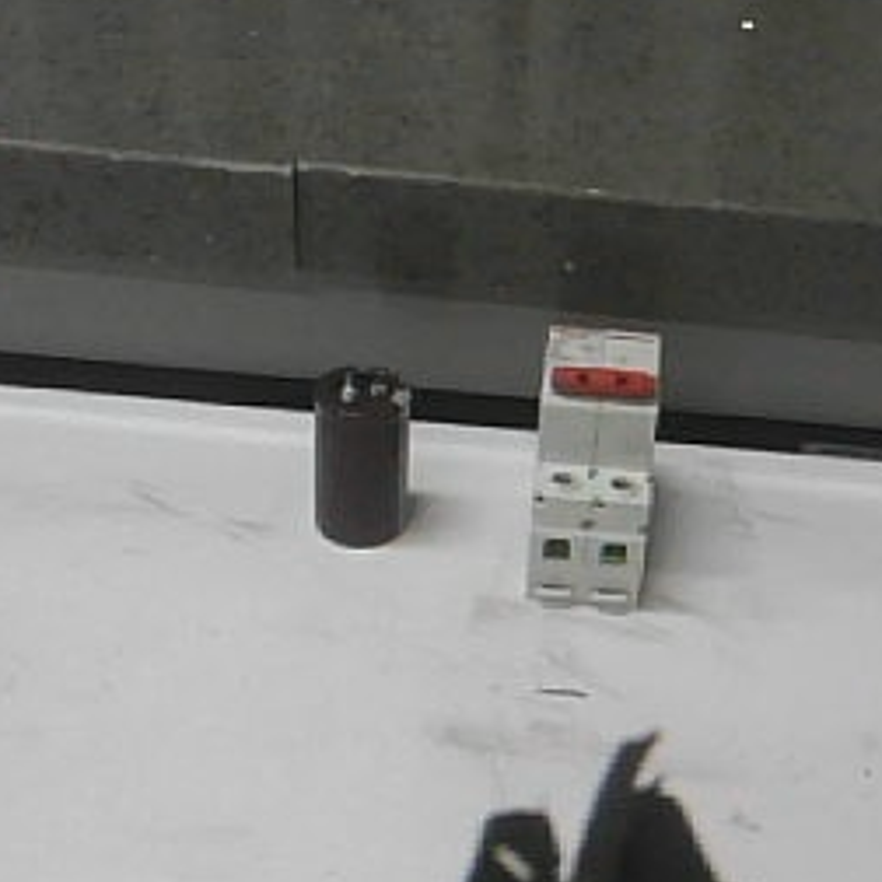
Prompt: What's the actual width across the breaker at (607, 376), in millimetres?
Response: Probably around 35 millimetres.

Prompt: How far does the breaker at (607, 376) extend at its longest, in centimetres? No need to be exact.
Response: I'd say 8 centimetres.

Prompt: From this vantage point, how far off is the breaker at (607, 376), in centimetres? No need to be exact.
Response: I'd estimate 51 centimetres.

